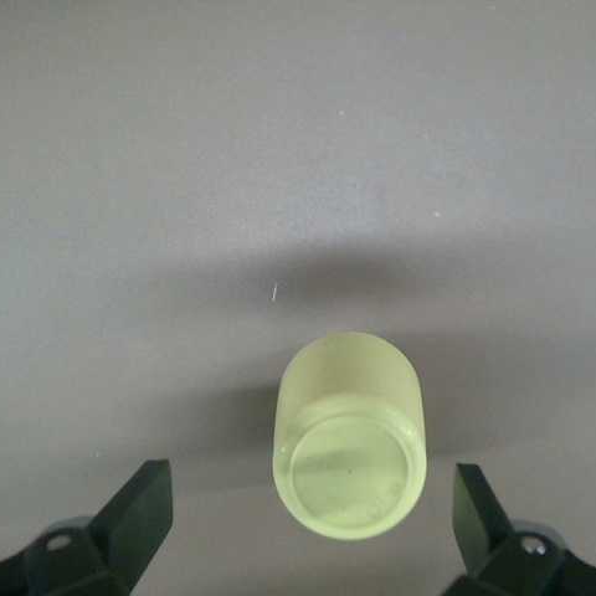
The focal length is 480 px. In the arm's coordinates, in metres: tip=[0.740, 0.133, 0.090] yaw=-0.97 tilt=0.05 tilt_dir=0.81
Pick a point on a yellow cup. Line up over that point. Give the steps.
Yellow cup: at (350, 443)
Spot straight below the gripper: (318, 468)
Offset right in the image ~ 0.011 m
Offset up in the image ~ 0.009 m
Image right, in the arm's axes = (cos(yaw), sin(yaw)) = (cos(-0.97), sin(-0.97)) = (0.565, -0.825)
Image up, in the arm's axes = (-sin(yaw), cos(yaw)) = (0.825, 0.565)
Move = offset right * image right + offset up * image up = 0.011 * (0.565, -0.825) + 0.009 * (0.825, 0.565) = (0.014, -0.004) m
Goal = tip + move = (0.740, 0.133) + (0.014, -0.004) = (0.754, 0.129) m
Distance to move = sqrt(0.014**2 + (-0.004)**2) = 0.015 m
Lined up before the move (within 0.02 m)? 0.015 < 0.02, so yes
